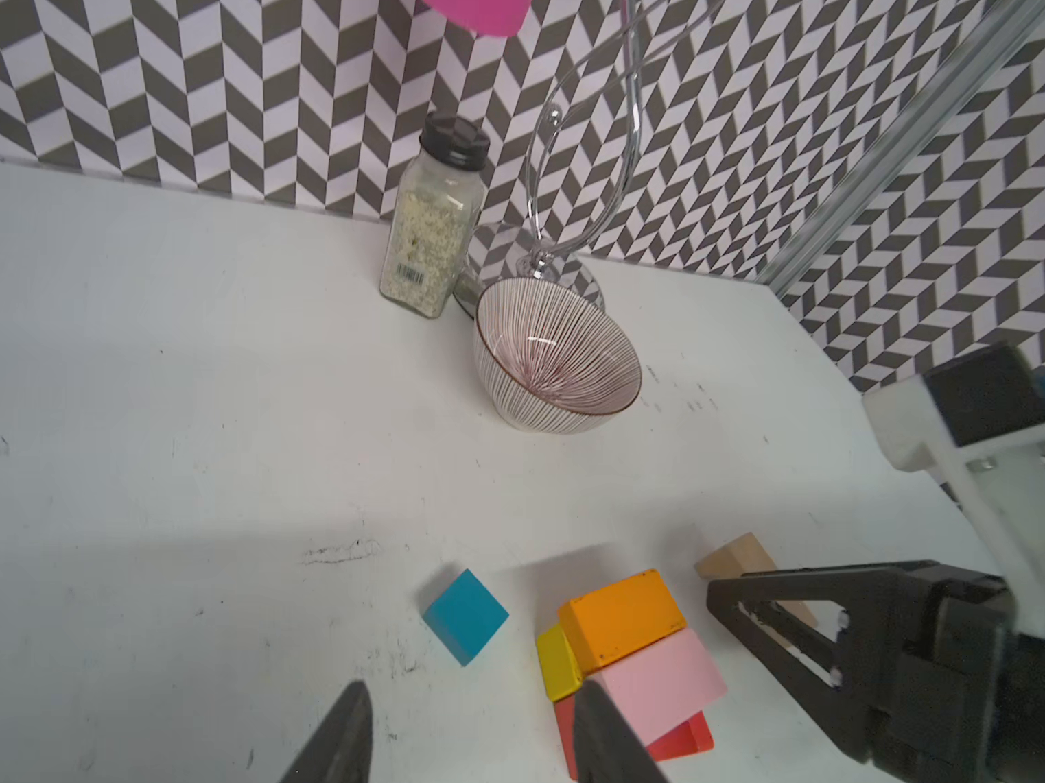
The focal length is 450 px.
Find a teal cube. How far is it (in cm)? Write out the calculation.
Pixel: (465, 616)
Edge pixels: (442, 641), (490, 593)
Size in pixels = √((490 - 442)² + (641 - 593)²) = 68 px
Physical size ≈ 3.1 cm
Distance from the camera = focal length × physical size / size in pixels = 450 × 3.1 / 68 = 20.5 cm
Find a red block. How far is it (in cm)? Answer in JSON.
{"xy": [689, 738], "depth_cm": 21.1}
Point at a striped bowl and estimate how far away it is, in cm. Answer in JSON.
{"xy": [557, 358], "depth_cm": 34.5}
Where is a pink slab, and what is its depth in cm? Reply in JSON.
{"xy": [662, 684], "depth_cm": 20.0}
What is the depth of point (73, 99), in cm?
31.0
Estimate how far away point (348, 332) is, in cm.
32.2
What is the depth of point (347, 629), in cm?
21.3
